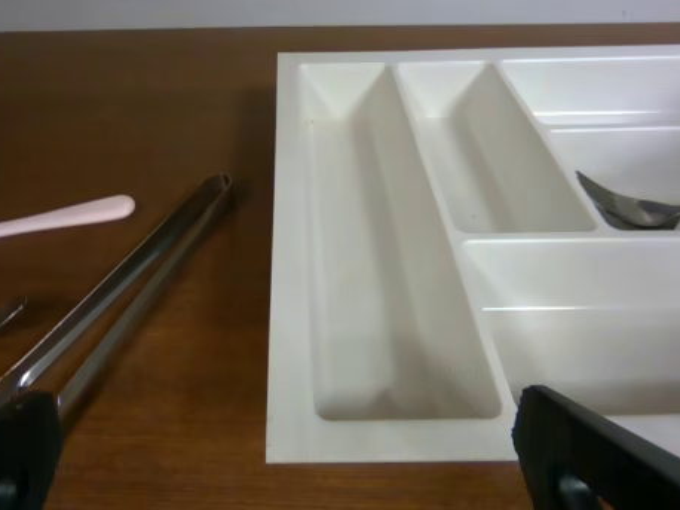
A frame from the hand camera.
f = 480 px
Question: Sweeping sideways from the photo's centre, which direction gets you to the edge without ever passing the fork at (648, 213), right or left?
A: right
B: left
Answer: B

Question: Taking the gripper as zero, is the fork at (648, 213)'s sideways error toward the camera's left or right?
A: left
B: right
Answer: B

